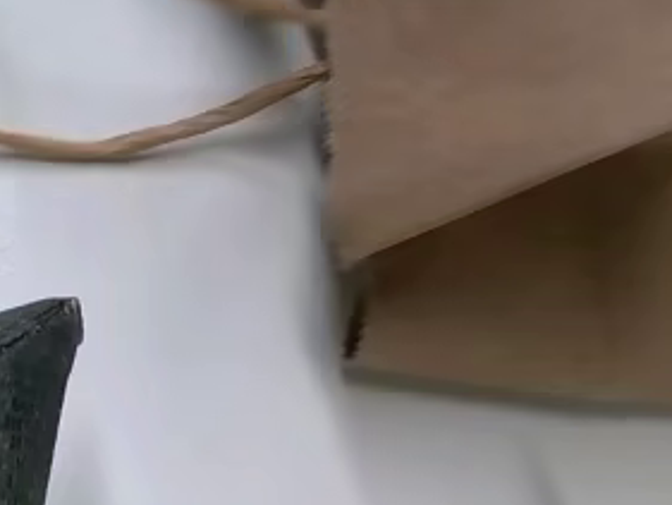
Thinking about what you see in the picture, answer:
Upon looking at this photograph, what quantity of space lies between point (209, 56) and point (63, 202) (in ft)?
0.14

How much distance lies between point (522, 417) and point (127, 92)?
94 mm

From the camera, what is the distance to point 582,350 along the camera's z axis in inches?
6.34

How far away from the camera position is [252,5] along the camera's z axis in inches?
7.51

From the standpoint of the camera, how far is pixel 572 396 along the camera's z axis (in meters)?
0.16

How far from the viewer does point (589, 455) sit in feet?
0.54

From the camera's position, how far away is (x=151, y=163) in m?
0.17

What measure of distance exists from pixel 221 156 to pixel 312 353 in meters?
0.04

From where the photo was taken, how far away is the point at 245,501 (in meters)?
0.15

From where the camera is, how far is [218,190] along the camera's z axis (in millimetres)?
172

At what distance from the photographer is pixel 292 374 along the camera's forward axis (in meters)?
0.16

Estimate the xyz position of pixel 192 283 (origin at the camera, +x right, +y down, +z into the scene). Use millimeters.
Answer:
(-25, 5, 162)

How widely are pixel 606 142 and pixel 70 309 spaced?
6.8 cm

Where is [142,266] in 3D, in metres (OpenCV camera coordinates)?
(-0.033, 0.002, 0.162)

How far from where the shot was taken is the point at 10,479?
8.1 centimetres

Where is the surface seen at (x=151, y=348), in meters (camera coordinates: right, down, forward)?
(-0.030, 0.016, 0.155)

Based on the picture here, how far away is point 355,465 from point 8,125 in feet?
0.28

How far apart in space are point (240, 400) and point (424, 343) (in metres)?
0.03
